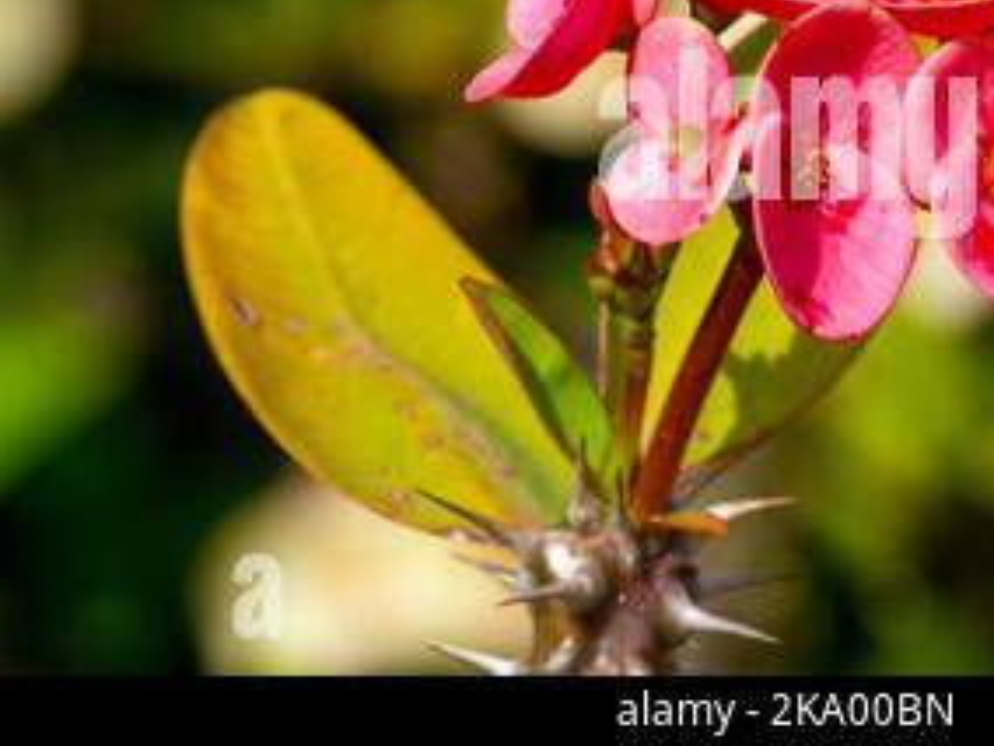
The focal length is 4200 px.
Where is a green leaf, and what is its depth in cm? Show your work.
Location: (355, 320)
Edges: (211, 120), (512, 523)
Size in pixels = sqrt((512 - 211)^2 + (523 - 120)^2) = 503 px
Physical size: about 3.2 cm
Distance from the camera = focal length * physical size / size in pixels = 4200 * 3.2 / 503 = 26.7 cm
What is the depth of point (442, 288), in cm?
27.1
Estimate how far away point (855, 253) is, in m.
0.231
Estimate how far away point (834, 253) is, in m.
0.231
